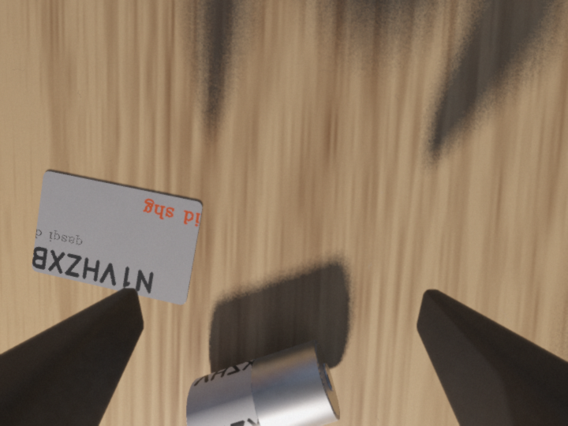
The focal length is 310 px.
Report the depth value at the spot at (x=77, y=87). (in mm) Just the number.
158
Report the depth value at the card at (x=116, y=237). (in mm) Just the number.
161
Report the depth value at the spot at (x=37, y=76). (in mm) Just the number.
160
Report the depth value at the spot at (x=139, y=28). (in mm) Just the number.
154
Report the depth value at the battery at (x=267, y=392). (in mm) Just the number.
129
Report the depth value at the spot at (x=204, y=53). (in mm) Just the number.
152
